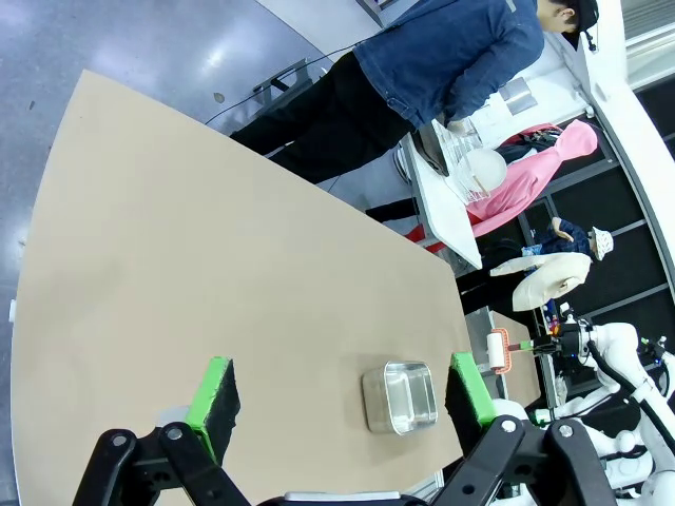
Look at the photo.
Depth estimate for point <199, 100>, please. -> 1.667 m
What's the distance to point <442, 236> from the camera position? -> 1.322 m
Point <51, 92> or point <233, 179>, farther from camera? -> Point <51, 92>
Work out how far point <352, 24> is from the camera's viewpoint. -> 2.917 m
